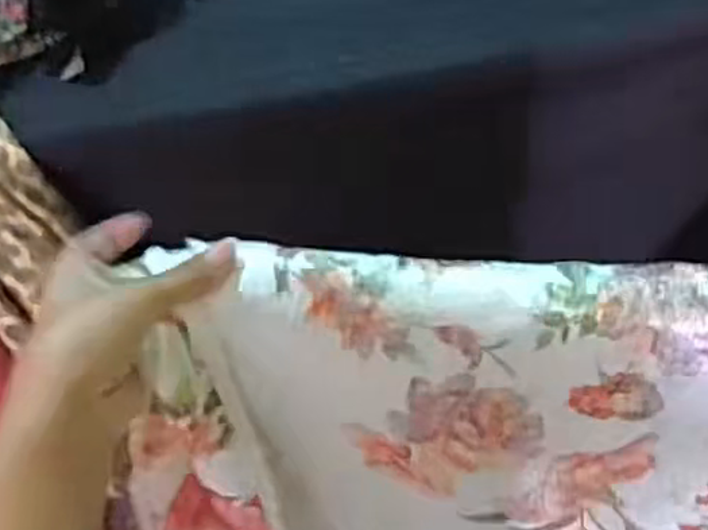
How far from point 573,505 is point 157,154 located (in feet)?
1.741

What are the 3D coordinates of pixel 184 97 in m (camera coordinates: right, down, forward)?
(-0.151, -0.153, 0.870)

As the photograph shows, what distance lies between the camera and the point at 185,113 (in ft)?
2.861

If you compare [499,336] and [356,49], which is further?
[356,49]

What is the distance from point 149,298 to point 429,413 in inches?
6.02

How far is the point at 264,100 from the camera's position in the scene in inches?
35.53

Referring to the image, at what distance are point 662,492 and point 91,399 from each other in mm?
301

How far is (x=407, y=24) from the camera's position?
0.942m

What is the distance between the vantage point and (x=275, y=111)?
90.7cm

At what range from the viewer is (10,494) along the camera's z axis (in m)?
0.362

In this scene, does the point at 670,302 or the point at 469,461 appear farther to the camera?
the point at 469,461

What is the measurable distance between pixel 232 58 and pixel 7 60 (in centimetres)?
19.4

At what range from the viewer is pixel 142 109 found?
0.851 meters

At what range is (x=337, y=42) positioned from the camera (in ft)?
3.045

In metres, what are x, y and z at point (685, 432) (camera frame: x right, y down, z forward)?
(0.172, 0.086, 0.444)

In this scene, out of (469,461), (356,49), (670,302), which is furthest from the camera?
(356,49)

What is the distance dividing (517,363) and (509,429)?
5.2 cm

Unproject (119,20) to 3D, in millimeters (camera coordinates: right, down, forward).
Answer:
(-200, -213, 838)

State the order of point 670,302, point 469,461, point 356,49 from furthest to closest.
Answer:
point 356,49 > point 469,461 > point 670,302

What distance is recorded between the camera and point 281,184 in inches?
36.20

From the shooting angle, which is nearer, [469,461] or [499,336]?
[499,336]

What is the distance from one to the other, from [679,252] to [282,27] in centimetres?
47.5

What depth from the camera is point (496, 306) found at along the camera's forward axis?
1.376ft
